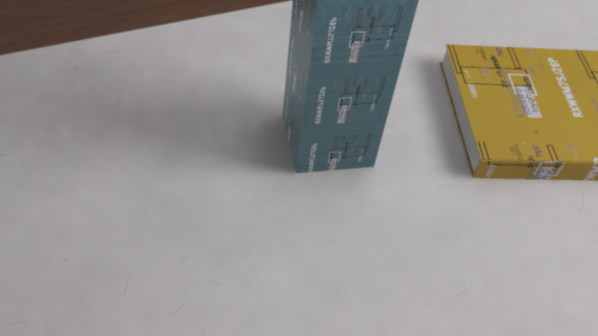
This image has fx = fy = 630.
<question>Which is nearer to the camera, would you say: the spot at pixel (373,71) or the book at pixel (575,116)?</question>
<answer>the spot at pixel (373,71)</answer>
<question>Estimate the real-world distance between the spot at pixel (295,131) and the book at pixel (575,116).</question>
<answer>267 mm</answer>
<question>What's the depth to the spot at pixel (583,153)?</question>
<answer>555 mm</answer>
